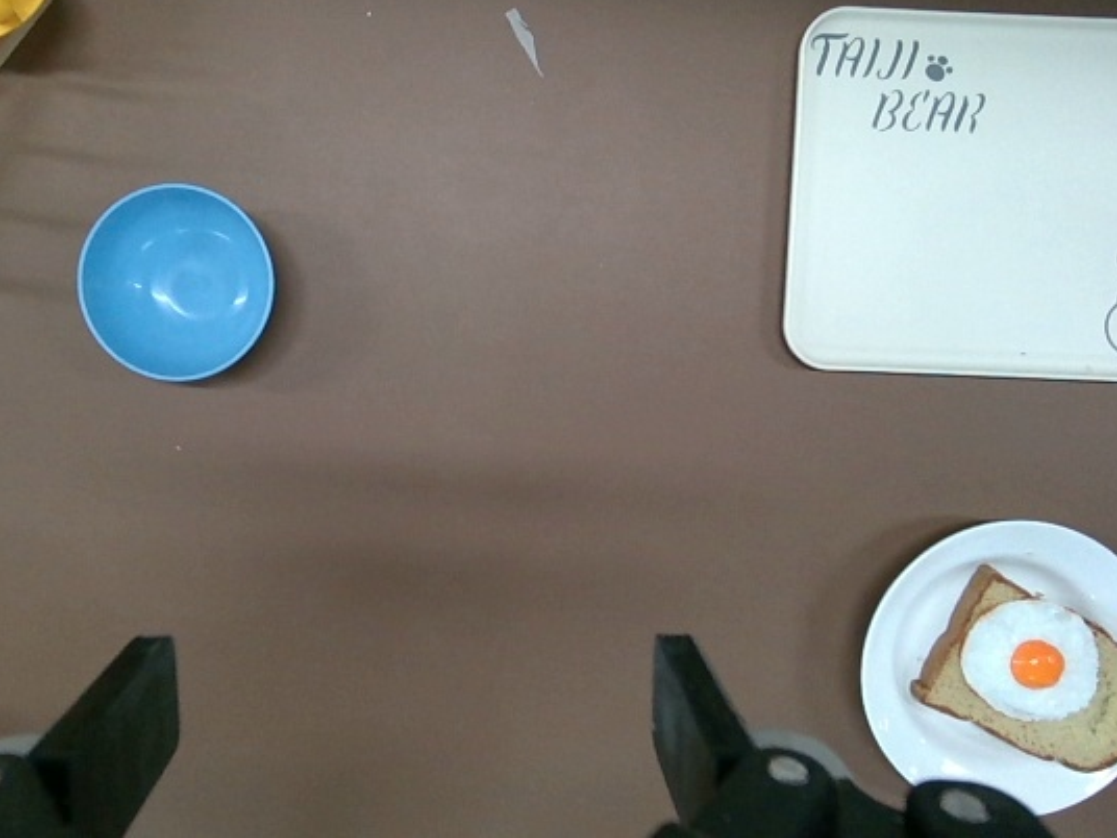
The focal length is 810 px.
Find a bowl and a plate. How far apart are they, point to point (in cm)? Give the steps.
Bowl: pixel (174, 265), depth ~ 58.4 cm
Plate: pixel (1061, 565), depth ~ 58.6 cm
Difference across the image ~ 68.5 cm
Depth difference = 58.6 - 58.4 = 0.2 cm
Total distance = sqrt(difference across the image**2 + depth difference**2) = sqrt(68.5**2 + 0.2**2) = 68.5 cm
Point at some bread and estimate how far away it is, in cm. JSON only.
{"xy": [1090, 738], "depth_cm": 54.2}
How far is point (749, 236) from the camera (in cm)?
59.8
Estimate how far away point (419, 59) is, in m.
0.592
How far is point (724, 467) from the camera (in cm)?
60.7
